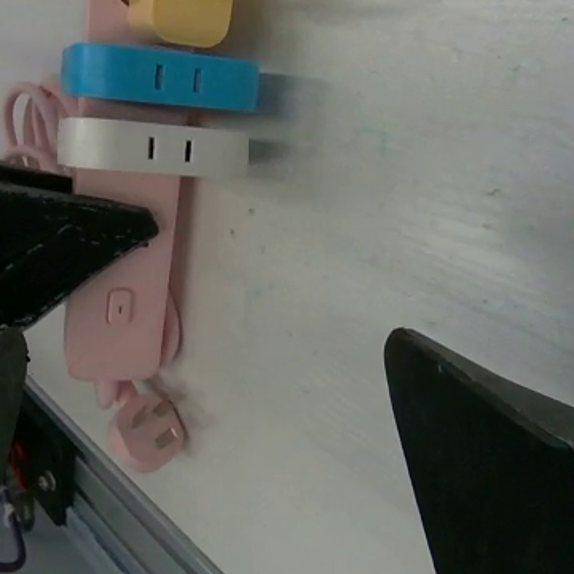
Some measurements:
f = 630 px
To sit at the horizontal centre of the frame, the pink plug near [145, 428] should move right.
Looking at the image, the white plug near [90, 144] is positioned relative to the pink plug near [145, 428] in this vertical direction: up.
Relative to the white plug near [90, 144], the gripper is on the right.
the depth move for the pink plug near [145, 428] to reach the white plug near [90, 144], relative to the camera, is closer
